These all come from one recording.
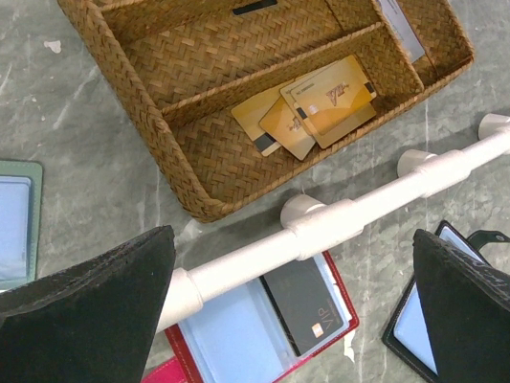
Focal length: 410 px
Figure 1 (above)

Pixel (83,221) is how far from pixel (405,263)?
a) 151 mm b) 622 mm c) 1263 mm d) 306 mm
d
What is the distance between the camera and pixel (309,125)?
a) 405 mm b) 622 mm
a
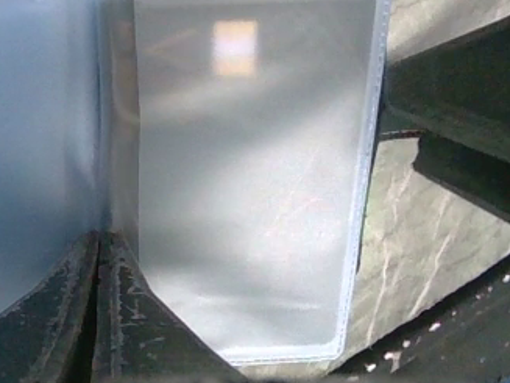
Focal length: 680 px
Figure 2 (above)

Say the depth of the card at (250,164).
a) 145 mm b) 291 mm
a
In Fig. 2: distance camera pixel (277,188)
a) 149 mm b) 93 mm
a
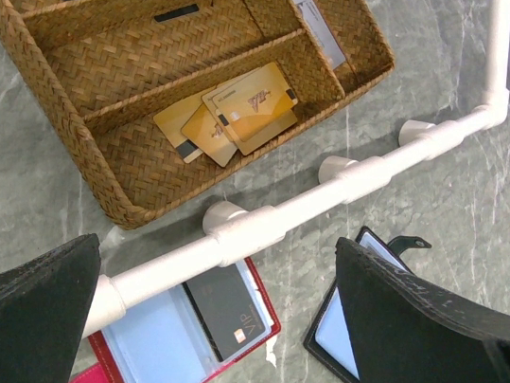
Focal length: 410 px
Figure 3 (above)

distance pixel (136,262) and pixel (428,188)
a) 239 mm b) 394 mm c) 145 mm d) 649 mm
b
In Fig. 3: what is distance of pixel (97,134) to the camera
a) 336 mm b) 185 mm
a
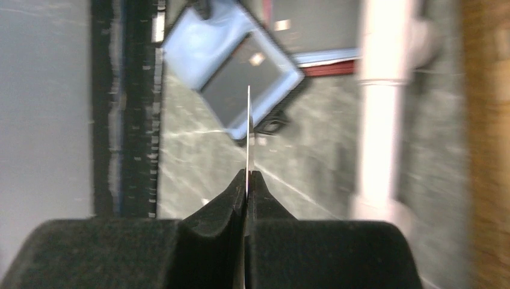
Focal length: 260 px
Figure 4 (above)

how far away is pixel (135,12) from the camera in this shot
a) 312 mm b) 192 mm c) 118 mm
a
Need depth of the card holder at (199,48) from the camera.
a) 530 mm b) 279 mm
b
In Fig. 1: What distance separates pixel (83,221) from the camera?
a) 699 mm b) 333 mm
b
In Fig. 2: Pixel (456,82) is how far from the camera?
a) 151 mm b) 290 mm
a
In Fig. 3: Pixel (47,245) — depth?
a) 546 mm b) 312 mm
b
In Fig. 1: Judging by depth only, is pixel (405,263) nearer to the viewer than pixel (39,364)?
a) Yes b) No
b
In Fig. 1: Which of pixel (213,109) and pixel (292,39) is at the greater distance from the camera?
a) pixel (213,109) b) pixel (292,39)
b
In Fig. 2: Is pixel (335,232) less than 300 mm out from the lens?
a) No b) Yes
b
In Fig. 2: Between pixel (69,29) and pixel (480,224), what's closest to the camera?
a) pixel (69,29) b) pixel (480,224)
a
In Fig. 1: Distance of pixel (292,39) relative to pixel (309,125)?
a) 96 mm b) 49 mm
a
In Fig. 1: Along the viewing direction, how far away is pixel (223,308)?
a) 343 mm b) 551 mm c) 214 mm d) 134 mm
a
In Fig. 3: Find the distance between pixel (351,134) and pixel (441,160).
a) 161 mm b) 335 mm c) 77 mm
a
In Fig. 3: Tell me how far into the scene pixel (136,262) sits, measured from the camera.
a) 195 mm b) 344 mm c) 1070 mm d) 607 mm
b
